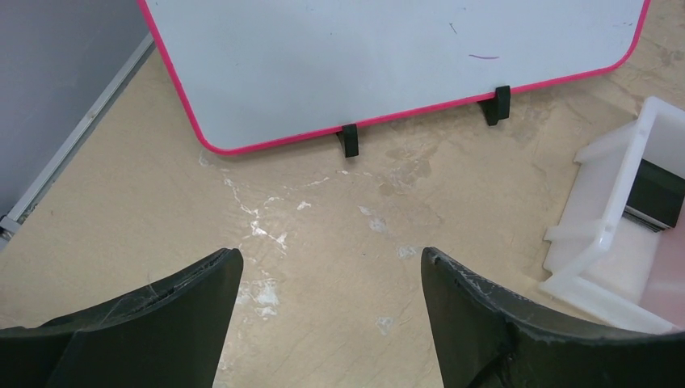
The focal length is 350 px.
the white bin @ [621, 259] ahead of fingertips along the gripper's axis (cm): 10.1
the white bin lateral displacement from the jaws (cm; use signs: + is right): +27.8
